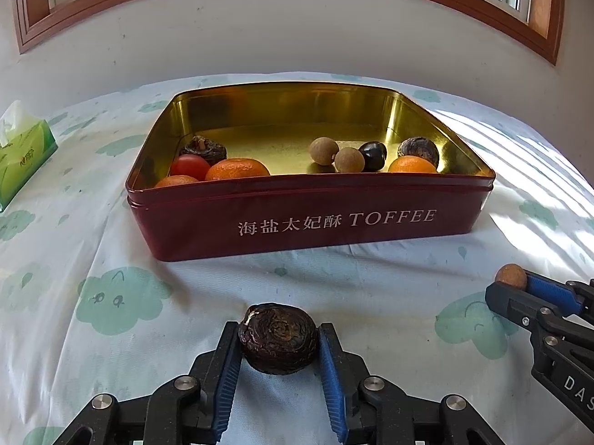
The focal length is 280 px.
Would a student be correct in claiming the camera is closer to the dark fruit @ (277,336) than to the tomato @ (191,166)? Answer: yes
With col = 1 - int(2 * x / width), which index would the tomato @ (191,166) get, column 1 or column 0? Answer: column 1
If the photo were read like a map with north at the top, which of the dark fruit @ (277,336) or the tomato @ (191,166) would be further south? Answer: the dark fruit
